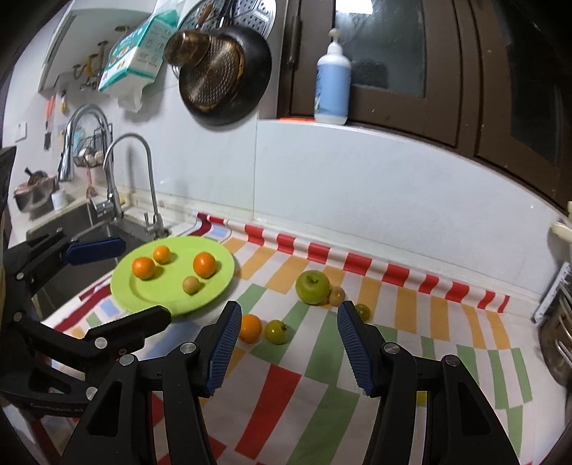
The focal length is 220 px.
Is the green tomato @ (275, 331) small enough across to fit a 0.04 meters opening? Yes
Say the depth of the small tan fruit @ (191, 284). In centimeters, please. 29.2
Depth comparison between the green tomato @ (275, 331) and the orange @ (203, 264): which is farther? orange
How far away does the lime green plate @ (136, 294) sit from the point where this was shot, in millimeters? 273
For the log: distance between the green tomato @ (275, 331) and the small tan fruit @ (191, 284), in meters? 0.140
